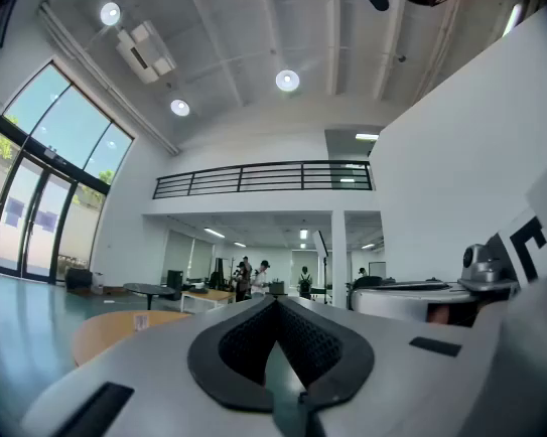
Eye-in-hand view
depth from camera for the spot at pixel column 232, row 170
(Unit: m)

3.599 m from the camera.

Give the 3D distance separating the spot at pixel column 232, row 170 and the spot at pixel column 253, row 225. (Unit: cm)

Roughly 153.3 cm.

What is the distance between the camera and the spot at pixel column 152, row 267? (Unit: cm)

Roughly 381.0 cm from the viewpoint.

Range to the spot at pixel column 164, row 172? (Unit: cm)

424.1 cm or so.

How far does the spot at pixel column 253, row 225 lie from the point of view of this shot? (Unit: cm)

414.0 cm.

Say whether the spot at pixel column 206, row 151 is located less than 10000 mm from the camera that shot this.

yes

